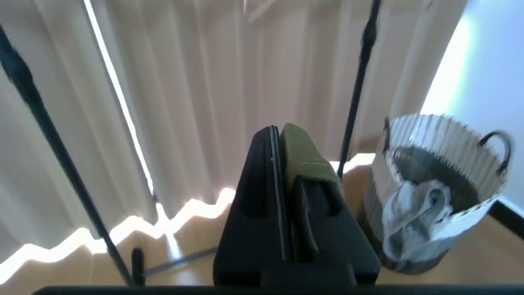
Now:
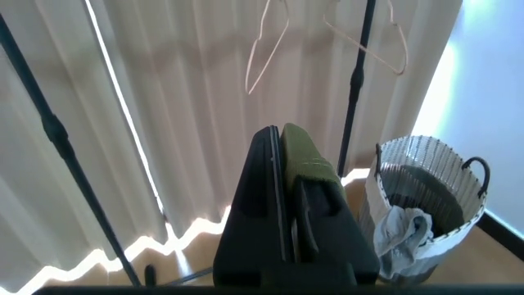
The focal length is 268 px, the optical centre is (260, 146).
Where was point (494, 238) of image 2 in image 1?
[507, 225]
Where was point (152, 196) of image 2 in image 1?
[142, 174]
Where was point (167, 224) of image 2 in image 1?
[157, 203]
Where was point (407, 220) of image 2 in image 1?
[422, 194]
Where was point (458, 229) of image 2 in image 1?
[478, 206]
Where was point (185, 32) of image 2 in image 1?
out of view
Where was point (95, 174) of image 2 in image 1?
[78, 145]
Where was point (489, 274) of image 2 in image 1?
[501, 263]
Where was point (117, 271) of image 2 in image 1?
[102, 253]
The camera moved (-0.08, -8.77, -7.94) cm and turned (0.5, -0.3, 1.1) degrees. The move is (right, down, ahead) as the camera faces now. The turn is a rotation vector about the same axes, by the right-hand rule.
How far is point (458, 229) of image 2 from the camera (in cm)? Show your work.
Same point in image 1: (478, 206)
Lens distortion: small
With the camera's turn undone = (478, 206) rotated by (-0.5, 0.3, -1.1) degrees = (482, 204)
Disparity in y = 204 − 229 = -25 px
Pixels from centre = 204 − 146 = 58 px
Depth = (focal length × move down − pixels from centre × move ahead) ÷ disparity = (268 × (-8.77) − 58 × (-7.94)) ÷ (-25) = (-2350.36 − (-460.52)) ÷ (-25) = -1889.84 ÷ (-25) = 75.6 cm
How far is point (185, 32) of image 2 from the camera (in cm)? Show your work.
Same point in image 1: out of view, so can't triangulate
Estimated depth ≈ 79.9 cm
